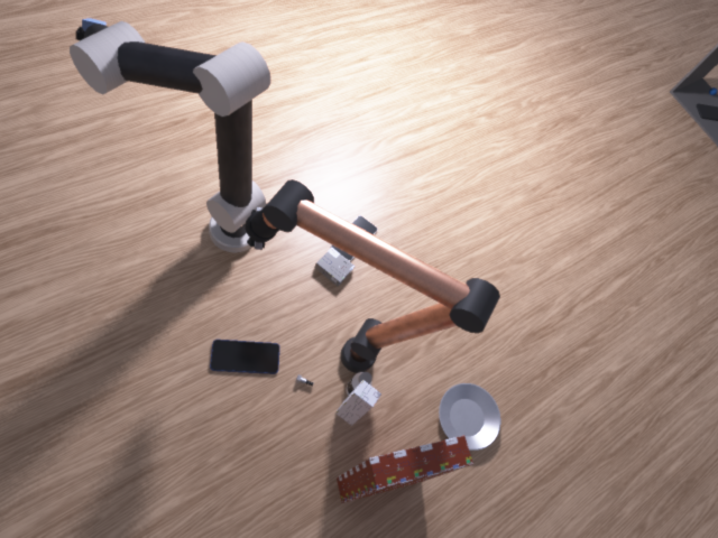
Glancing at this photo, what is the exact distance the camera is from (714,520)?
4.957 ft

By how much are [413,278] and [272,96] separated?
999 millimetres

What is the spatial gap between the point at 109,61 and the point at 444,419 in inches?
42.46

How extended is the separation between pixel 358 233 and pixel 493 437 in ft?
2.360

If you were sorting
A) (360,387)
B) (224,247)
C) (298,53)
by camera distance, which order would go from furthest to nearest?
1. (298,53)
2. (224,247)
3. (360,387)

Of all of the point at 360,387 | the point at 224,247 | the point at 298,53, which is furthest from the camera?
the point at 298,53

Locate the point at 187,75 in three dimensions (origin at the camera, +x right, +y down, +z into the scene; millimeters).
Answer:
(-311, -352, 1063)

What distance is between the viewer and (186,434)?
1.302 metres

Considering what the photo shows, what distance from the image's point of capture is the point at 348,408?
4.329ft

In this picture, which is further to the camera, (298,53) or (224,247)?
(298,53)

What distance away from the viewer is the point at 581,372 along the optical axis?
1.613m

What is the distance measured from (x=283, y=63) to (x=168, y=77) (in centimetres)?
84.0

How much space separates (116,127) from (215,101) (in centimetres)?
66.8

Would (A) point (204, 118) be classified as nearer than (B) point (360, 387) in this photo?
No

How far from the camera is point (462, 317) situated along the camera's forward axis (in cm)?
100.8

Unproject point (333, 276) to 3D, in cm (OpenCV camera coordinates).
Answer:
(-6.6, 2.0, 152.6)

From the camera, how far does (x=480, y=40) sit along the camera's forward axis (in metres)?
2.133

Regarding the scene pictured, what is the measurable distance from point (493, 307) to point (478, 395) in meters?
0.554

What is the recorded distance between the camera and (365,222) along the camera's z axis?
165.0cm

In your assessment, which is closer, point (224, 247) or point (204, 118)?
point (224, 247)

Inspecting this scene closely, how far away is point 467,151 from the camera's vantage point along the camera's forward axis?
1874mm

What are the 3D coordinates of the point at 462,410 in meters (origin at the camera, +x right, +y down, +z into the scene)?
(0.268, 0.366, 1.475)

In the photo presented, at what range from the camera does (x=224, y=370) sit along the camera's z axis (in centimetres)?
137.6
